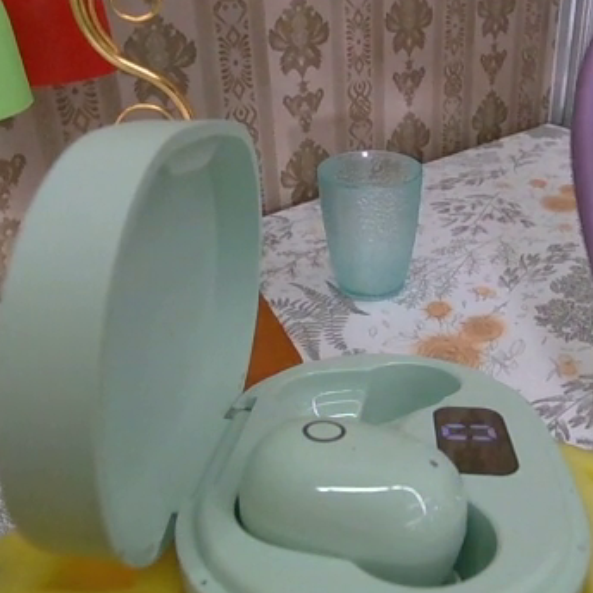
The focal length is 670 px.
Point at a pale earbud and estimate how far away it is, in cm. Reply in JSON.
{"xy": [343, 488], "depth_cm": 5.8}
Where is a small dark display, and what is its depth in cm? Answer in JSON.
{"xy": [474, 438], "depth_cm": 7.5}
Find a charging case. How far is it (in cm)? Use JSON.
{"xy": [124, 421], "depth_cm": 5.8}
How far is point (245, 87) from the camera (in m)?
0.612
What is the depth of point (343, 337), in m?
0.473
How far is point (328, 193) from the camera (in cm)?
47.6
